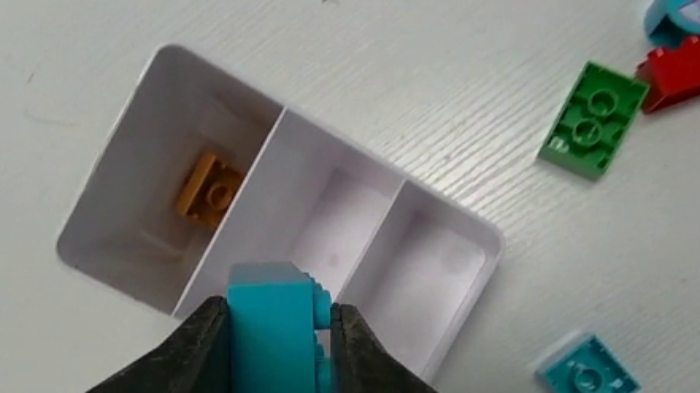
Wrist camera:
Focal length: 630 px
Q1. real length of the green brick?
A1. Approximately 51 mm

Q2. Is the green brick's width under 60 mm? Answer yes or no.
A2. Yes

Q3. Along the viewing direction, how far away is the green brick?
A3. Approximately 310 mm

